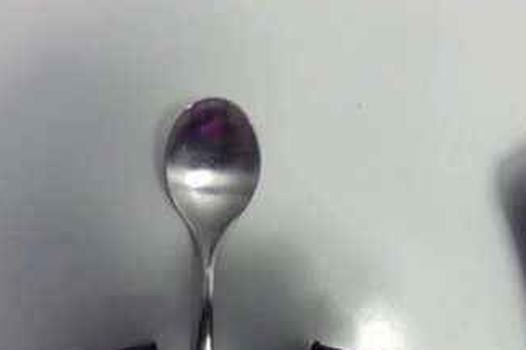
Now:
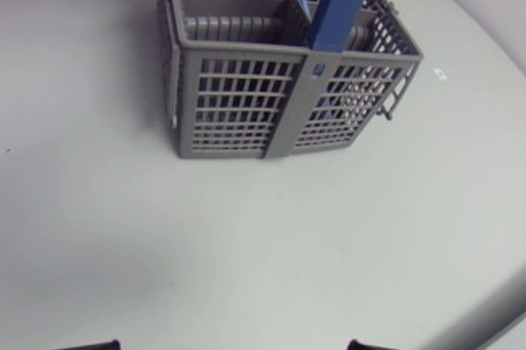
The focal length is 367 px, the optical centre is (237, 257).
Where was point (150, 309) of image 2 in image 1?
[73, 58]
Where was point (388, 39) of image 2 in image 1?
out of view
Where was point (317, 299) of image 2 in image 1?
[369, 26]
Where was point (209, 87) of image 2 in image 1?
out of view
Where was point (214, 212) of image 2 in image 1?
out of view
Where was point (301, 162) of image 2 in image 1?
out of view
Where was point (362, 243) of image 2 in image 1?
out of view
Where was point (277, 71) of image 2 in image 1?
out of view
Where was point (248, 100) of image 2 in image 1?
out of view
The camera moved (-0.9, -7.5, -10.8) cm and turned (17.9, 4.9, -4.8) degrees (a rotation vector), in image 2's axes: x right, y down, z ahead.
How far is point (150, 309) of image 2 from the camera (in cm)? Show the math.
In image 1: (73, 58)
Lens distortion: too large to triangulate
Depth ≈ 23.2 cm
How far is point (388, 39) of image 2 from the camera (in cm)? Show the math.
In image 1: out of view, so can't triangulate
Depth ≈ 20.4 cm
